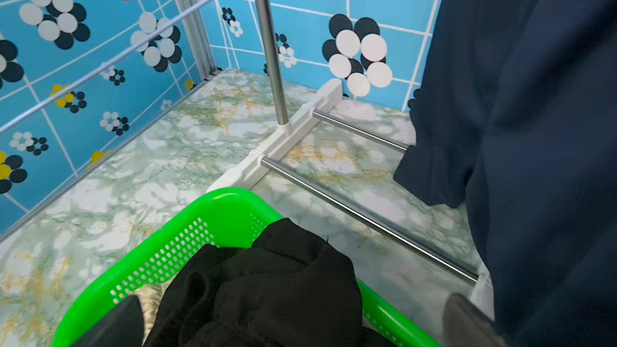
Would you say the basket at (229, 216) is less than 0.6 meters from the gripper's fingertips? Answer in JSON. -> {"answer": true}
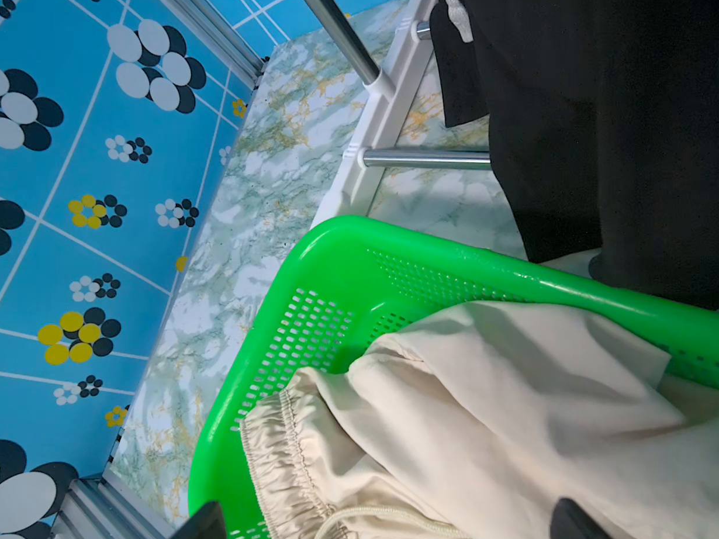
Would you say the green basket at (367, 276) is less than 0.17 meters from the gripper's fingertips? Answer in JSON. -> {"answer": false}
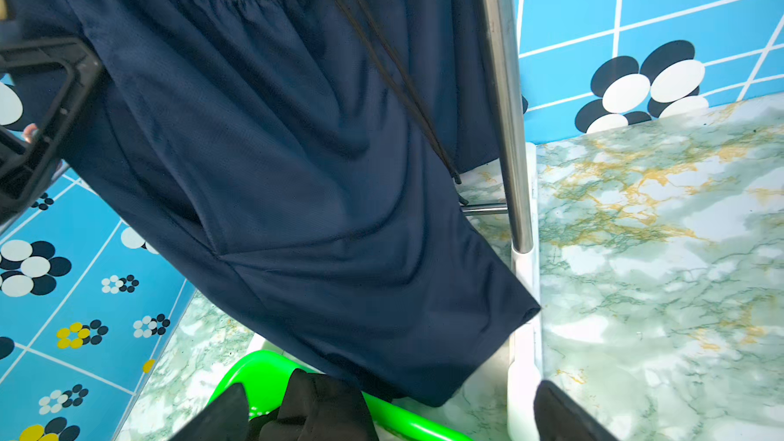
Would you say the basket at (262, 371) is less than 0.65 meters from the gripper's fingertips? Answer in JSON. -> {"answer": true}
